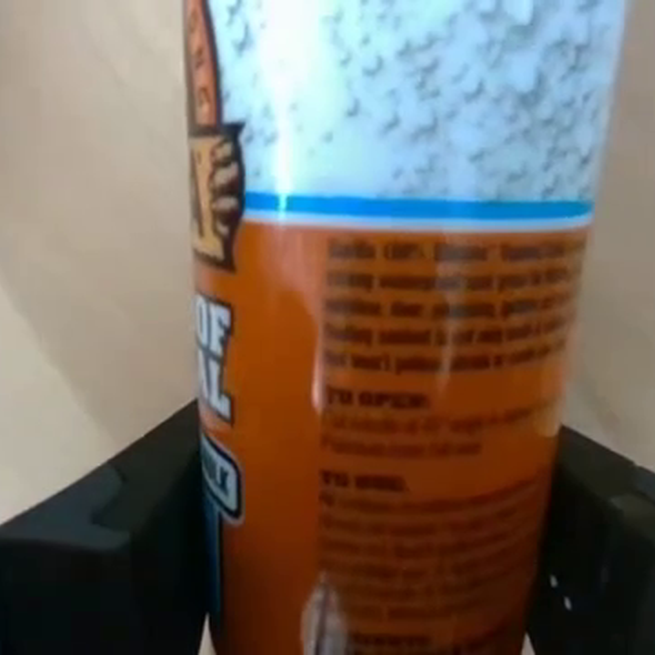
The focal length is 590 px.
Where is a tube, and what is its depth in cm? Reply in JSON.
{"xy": [399, 119], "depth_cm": 5.1}
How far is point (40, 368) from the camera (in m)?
0.131
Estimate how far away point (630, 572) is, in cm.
6.2
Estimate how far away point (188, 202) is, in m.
0.123
